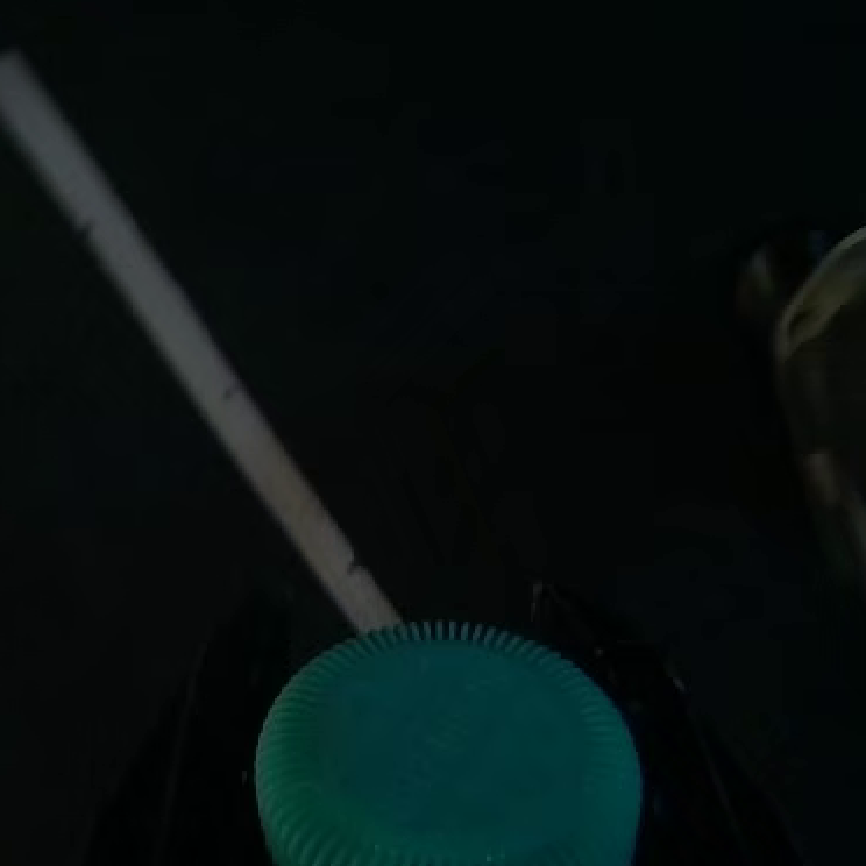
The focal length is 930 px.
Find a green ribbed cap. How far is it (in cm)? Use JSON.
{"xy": [452, 774], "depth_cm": 6.8}
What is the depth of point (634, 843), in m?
0.066
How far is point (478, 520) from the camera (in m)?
0.392
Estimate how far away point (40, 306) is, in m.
0.410
